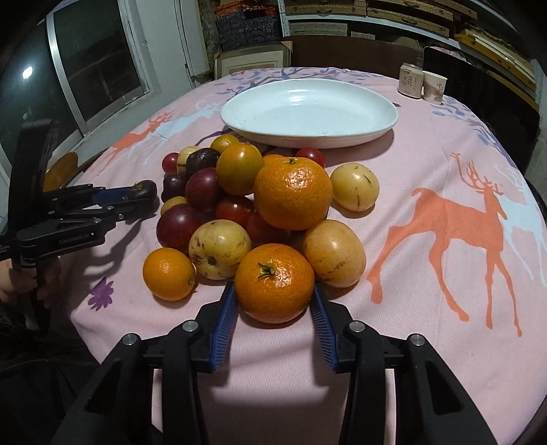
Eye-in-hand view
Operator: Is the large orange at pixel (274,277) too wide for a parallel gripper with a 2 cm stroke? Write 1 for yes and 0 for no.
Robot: 1
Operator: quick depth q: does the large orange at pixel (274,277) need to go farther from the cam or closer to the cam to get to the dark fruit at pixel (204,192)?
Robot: Farther.
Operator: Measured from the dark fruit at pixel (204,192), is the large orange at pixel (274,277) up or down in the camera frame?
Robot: Down.
